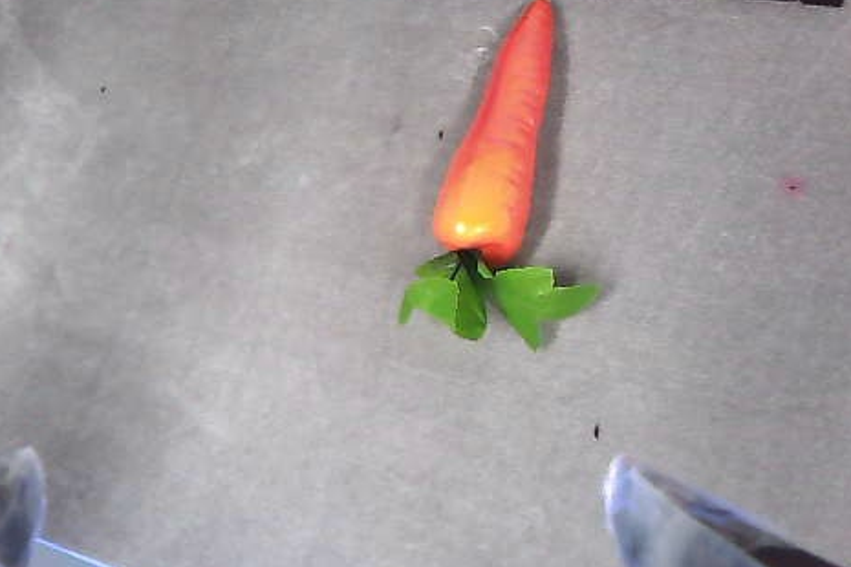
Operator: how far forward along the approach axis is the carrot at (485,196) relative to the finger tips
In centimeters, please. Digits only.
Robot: 24
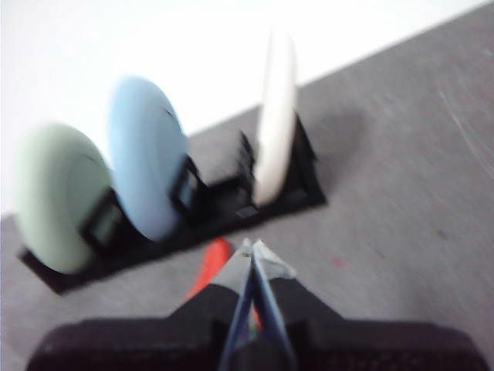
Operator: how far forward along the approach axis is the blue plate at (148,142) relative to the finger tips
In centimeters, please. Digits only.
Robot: 25
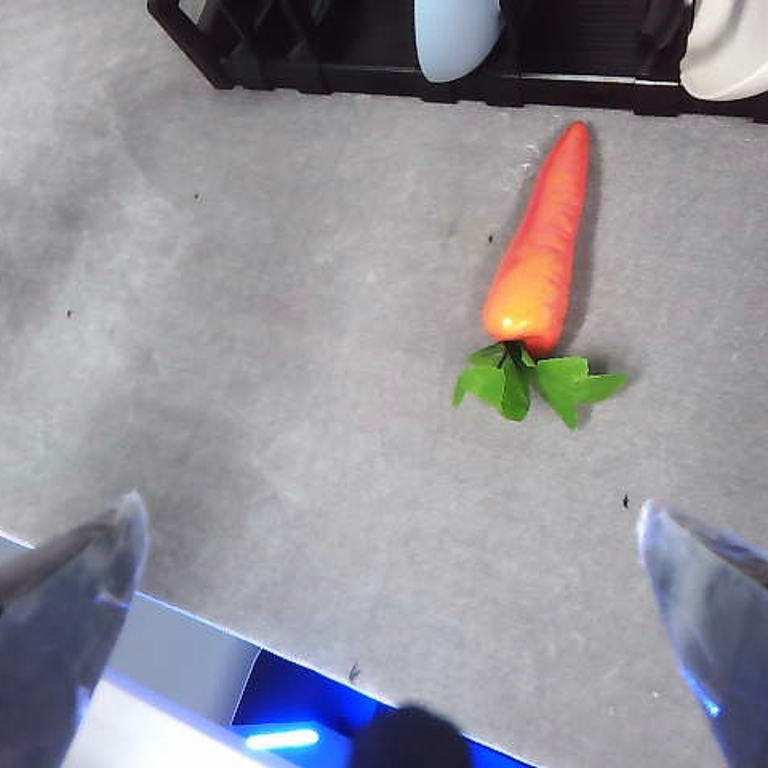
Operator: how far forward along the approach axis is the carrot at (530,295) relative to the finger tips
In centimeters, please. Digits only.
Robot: 24
